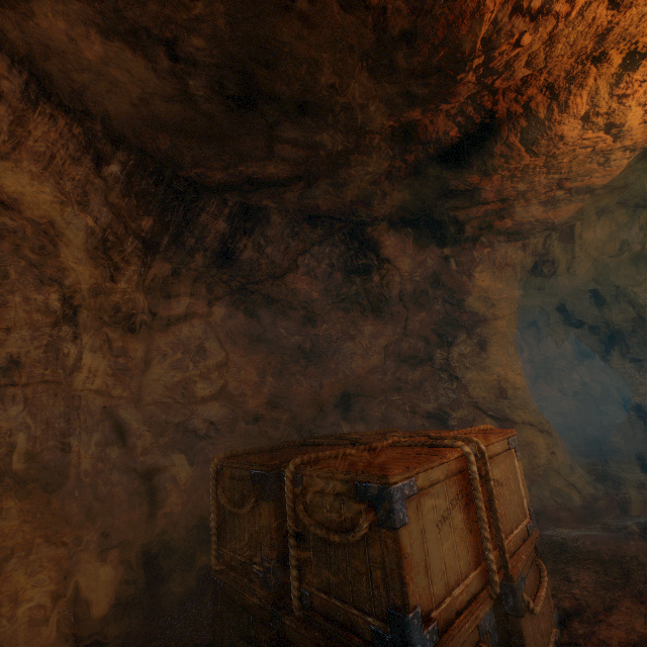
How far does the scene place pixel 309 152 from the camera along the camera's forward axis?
4051mm

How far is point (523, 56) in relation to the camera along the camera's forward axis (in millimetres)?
2389

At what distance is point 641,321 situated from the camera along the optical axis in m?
8.45

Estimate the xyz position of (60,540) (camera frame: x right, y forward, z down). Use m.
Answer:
(-2.19, 2.69, 1.81)

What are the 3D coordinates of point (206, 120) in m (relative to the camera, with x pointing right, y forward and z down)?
(-1.23, 3.41, -2.13)

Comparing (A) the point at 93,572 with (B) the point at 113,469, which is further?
(B) the point at 113,469

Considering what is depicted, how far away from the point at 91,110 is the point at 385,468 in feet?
13.7

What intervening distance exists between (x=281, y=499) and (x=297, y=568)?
18.8 inches

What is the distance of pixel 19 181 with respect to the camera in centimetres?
307

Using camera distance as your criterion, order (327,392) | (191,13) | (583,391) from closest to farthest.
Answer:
(191,13) → (327,392) → (583,391)

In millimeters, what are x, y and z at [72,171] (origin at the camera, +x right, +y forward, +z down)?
(-2534, 3264, -1535)

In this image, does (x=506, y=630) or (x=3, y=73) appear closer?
(x=506, y=630)

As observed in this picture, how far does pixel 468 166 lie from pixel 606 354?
9.71 m

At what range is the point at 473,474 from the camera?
223 cm

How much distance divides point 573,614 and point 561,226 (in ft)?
18.5

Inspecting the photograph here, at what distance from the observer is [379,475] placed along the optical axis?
1.75 metres

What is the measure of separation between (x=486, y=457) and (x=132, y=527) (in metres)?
4.09

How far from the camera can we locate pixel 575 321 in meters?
10.4

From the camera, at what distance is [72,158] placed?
3203 millimetres

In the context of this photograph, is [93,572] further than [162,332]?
No

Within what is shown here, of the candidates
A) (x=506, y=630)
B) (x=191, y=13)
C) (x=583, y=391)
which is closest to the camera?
(x=506, y=630)

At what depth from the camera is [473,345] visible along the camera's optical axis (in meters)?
6.63

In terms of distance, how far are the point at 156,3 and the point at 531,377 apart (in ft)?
58.0
